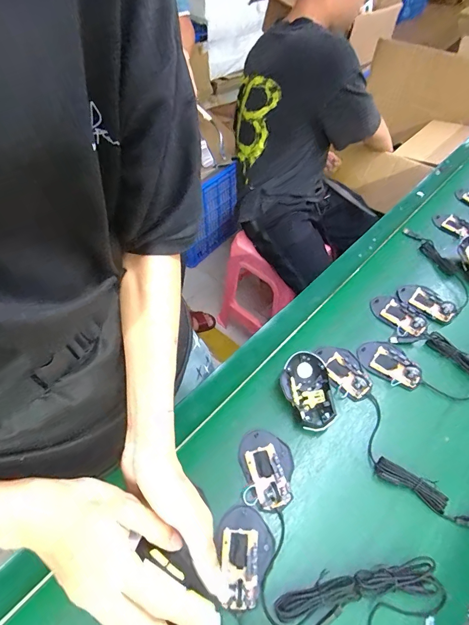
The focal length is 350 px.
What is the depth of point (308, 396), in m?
0.53
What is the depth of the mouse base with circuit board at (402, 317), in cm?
66.6
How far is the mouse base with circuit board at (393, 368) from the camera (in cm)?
60.5
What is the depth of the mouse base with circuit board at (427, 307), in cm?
68.3
